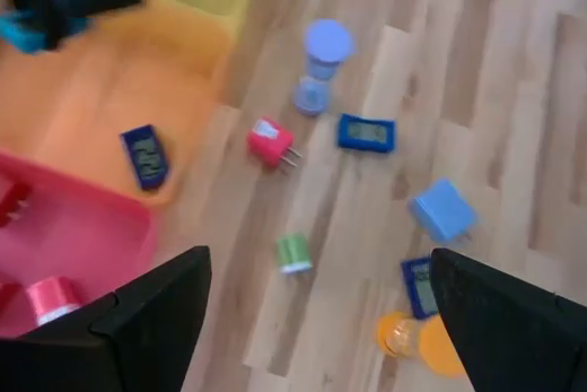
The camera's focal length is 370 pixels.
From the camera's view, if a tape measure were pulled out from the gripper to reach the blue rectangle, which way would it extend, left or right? right
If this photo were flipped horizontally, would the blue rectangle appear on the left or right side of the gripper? left
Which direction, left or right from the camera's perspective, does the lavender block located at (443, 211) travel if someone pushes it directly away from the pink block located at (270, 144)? right
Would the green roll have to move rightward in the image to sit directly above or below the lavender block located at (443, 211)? yes
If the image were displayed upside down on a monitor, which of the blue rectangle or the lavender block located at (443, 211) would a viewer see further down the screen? the blue rectangle
